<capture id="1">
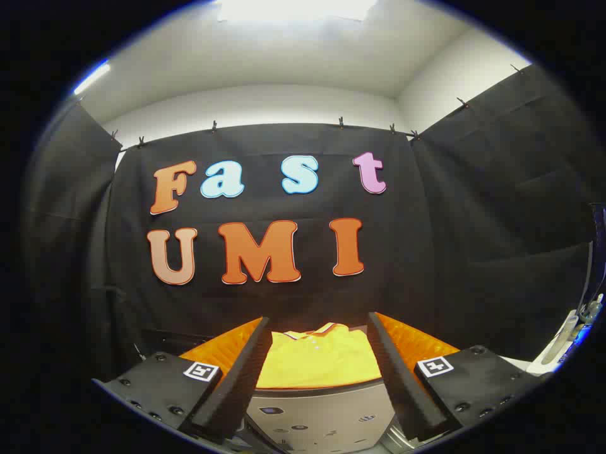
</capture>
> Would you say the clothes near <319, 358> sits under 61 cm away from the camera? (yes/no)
yes
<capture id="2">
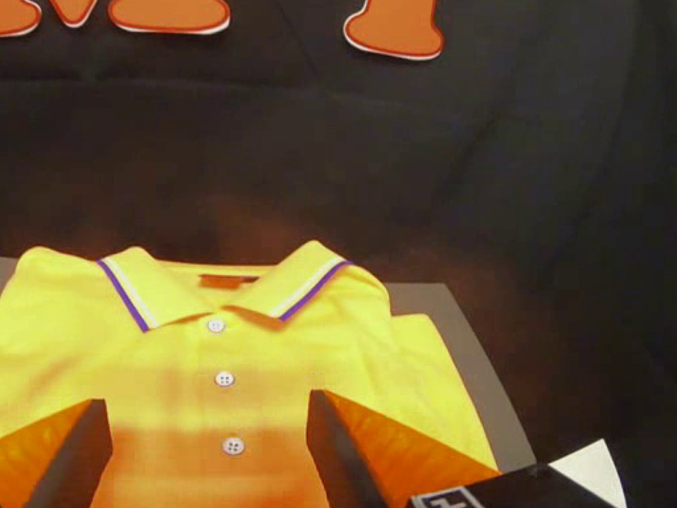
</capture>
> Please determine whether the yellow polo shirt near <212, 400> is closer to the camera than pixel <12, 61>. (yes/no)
yes
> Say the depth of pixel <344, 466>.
Roughly 11.4 cm.
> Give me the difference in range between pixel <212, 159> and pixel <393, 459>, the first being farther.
Estimated 46.0 cm.
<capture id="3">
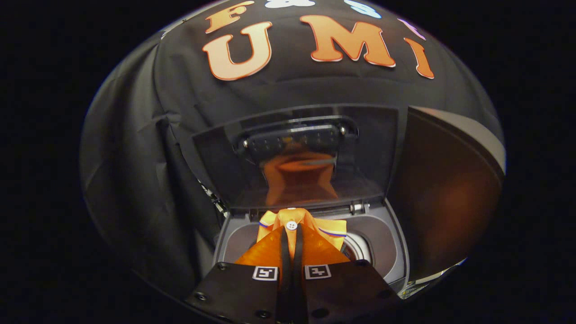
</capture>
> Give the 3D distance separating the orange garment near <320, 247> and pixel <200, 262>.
They're about 94.0 cm apart.
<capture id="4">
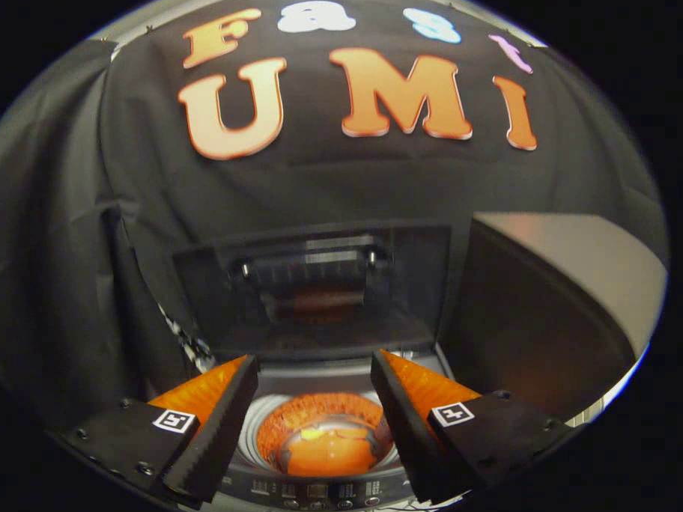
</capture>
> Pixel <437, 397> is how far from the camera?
Looks like 8.9 cm.
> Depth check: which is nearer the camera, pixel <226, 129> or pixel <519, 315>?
Closer: pixel <519, 315>
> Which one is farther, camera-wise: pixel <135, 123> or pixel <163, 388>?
Pixel <163, 388> is the farther one.
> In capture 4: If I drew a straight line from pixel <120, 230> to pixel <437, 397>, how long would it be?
Around 82.4 cm, point to point.
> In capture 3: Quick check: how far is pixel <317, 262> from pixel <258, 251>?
That's roughly 4.3 cm.
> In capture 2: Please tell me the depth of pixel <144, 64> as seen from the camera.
45.4 cm or so.
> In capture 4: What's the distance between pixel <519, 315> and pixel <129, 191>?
My estimate is 93.2 cm.
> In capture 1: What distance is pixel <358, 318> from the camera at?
It's roughly 92.2 cm from the lens.
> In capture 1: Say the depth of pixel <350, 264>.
Close to 98.7 cm.
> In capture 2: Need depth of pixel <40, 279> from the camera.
That's 23.4 cm.
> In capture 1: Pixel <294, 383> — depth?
30.8 cm, roughly.
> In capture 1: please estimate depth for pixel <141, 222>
Around 91.7 cm.
